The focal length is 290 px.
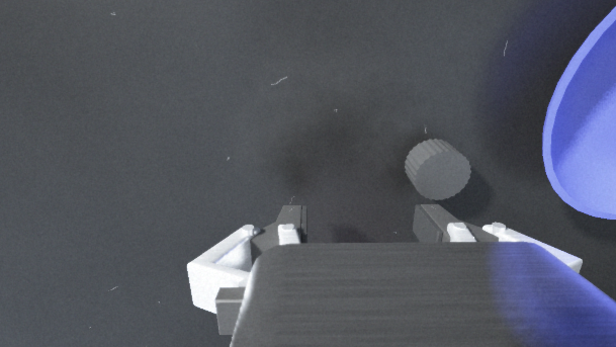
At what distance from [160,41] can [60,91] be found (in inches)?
2.01

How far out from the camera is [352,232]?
163 millimetres

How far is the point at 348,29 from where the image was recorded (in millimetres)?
116

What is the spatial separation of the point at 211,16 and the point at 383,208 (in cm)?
12.0

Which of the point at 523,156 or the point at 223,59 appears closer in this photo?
the point at 223,59

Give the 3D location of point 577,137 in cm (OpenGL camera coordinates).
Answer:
(12.5, 1.7, -13.4)

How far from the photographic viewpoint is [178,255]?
17.0cm

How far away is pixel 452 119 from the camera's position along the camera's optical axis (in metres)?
0.134

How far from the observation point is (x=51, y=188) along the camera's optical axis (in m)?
0.148

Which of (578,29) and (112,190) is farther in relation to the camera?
(112,190)

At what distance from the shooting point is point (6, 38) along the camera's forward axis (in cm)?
11.6

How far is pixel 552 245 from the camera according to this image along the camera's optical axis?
0.170 m

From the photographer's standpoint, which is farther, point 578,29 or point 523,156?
point 523,156

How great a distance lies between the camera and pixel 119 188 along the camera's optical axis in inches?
5.85

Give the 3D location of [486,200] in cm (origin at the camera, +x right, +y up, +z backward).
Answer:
(9.5, -1.5, -15.5)

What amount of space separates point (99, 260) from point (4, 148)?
7.4cm
